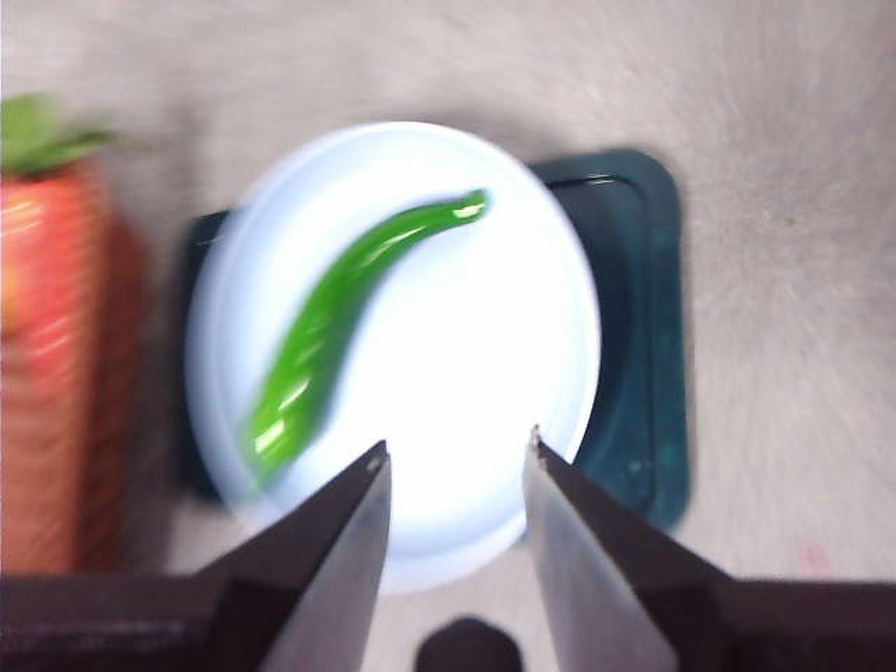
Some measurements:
The gripper's remaining advance to be level with the pepper is 6.6 inches.
The side offset from the fingertips to the pepper works out to 2.1 inches to the left.
